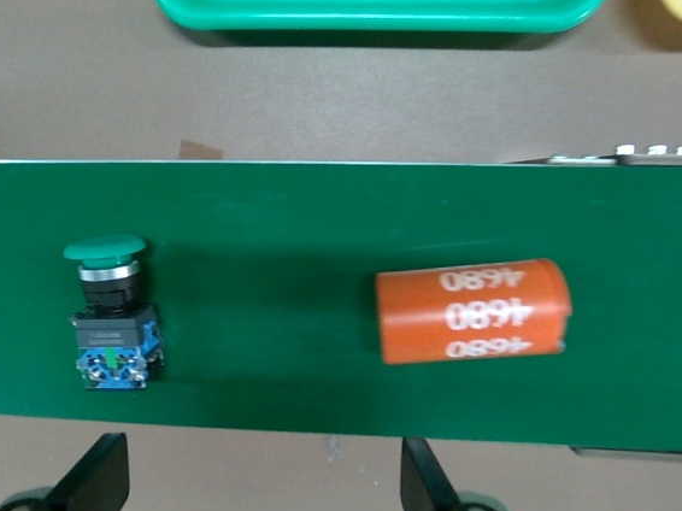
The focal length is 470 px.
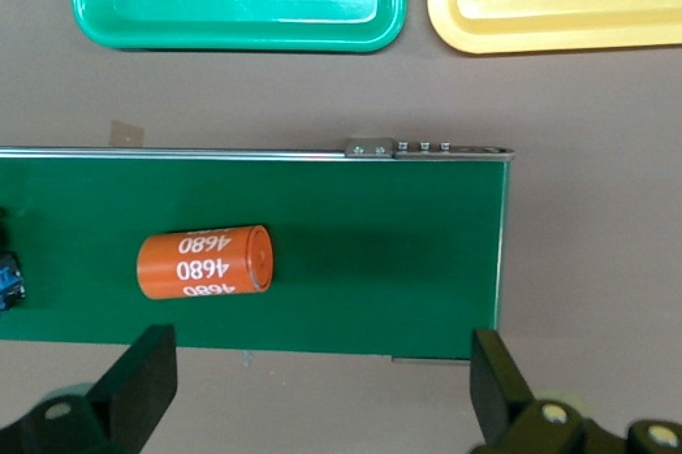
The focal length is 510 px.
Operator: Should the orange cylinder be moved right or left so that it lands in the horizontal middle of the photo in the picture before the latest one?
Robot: left
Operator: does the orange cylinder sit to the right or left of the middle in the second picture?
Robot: left
